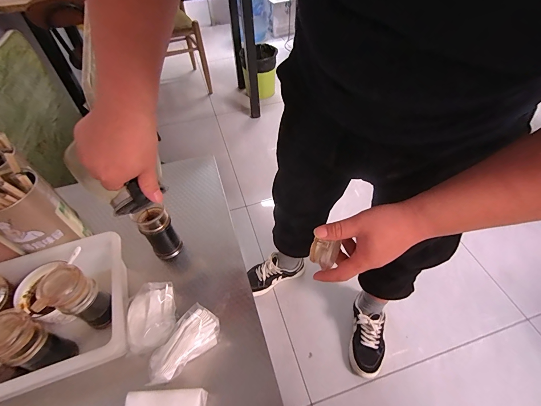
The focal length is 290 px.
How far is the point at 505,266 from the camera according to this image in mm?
1099

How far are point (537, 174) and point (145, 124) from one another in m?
0.401

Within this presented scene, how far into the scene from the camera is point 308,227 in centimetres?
76.9

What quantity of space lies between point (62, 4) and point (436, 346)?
1772 millimetres

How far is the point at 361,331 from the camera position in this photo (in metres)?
0.888

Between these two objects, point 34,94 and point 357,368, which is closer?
point 357,368

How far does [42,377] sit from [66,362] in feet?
0.098

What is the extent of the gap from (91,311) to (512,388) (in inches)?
45.39

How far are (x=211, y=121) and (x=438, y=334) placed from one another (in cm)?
160.8

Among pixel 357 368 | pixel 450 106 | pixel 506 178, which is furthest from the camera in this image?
pixel 357 368

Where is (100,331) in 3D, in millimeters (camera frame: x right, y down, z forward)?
(-292, 221, 492)

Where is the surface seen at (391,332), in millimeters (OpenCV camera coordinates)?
(403, 431, 956)

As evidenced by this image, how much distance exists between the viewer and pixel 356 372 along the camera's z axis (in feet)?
2.834

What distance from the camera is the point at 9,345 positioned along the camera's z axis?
35.9 centimetres

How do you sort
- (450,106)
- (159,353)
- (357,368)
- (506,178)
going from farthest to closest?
1. (357,368)
2. (159,353)
3. (450,106)
4. (506,178)

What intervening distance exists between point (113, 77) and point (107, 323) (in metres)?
0.404

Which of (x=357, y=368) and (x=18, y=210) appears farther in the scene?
(x=357, y=368)

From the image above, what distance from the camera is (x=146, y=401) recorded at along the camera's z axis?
0.384 m

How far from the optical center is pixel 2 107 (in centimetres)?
82.4

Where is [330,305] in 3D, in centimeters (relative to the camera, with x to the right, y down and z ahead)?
(21.2, 36.2, 100.6)

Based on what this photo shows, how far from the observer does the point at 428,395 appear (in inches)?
32.97

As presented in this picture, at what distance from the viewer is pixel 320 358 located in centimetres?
91.3

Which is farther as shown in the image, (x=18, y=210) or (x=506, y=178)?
(x=18, y=210)
